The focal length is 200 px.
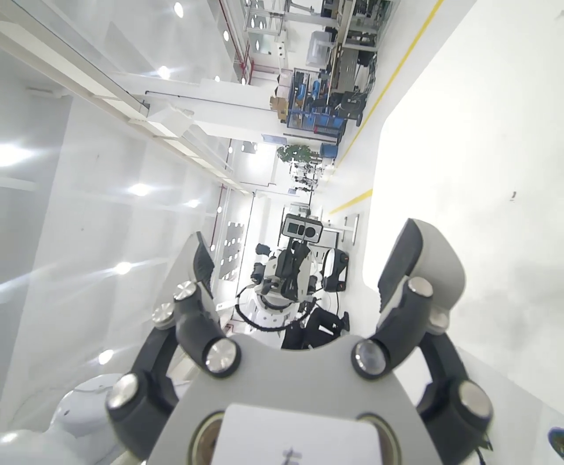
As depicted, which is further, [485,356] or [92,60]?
[92,60]

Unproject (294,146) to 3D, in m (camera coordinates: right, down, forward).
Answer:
(-0.135, -2.098, 5.831)

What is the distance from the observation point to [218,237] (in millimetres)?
7882

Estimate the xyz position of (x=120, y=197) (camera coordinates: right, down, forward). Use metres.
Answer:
(-4.050, -0.465, 4.467)

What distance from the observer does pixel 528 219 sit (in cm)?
22.2

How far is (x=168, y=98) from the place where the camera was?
4.645 m

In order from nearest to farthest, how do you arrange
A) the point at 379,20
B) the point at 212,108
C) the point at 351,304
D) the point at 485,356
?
the point at 485,356, the point at 351,304, the point at 379,20, the point at 212,108

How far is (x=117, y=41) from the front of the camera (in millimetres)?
3833

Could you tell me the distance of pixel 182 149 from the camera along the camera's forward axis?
219.41 inches

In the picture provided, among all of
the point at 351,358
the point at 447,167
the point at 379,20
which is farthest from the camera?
the point at 379,20

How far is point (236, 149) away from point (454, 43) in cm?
816.5

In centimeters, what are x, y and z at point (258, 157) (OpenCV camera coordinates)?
(-156.7, -232.4, 765.1)

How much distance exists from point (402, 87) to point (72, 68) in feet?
16.284

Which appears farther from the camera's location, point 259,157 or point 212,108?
point 259,157

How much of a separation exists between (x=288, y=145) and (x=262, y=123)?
1.043m

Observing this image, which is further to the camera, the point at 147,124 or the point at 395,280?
the point at 147,124

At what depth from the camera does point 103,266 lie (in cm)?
420.3

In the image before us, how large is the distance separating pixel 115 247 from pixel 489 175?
6.078 m

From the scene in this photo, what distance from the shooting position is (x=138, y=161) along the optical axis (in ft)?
15.716

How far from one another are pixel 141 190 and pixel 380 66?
5795 mm

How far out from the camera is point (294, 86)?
4.404 meters

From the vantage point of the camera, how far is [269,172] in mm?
7699

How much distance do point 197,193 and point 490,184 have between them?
7539 millimetres
